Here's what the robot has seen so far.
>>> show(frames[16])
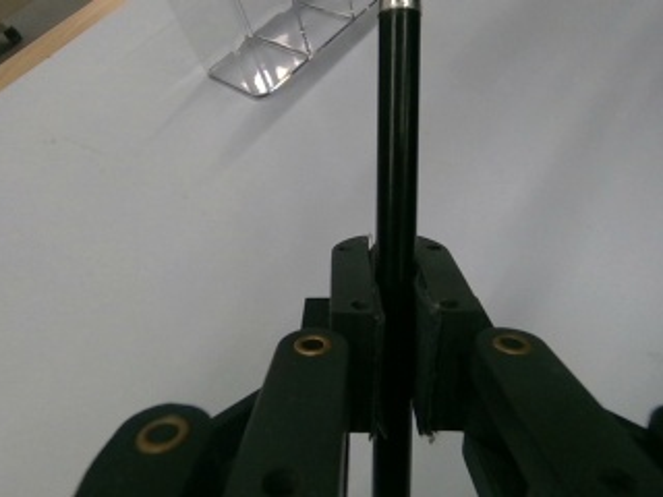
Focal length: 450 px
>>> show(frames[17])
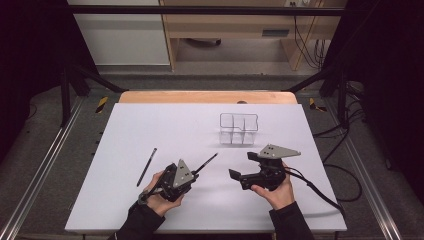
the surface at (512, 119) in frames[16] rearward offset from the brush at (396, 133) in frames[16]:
0.142 m.
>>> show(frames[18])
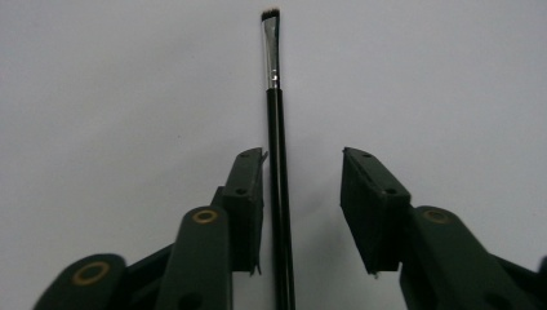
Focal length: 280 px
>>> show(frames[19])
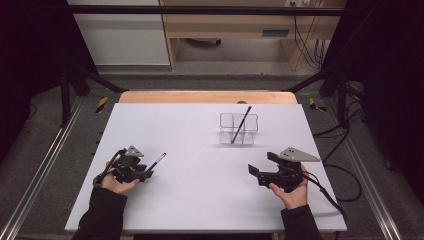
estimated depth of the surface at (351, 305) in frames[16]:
0.070 m.
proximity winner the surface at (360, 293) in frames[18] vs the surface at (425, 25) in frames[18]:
The surface at (360, 293) in frames[18].
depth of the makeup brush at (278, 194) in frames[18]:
0.116 m.
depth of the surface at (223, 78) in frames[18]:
0.136 m.
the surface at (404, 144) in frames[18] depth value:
0.129 m.
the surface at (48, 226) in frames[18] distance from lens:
0.115 m.
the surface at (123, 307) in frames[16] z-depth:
0.209 m.
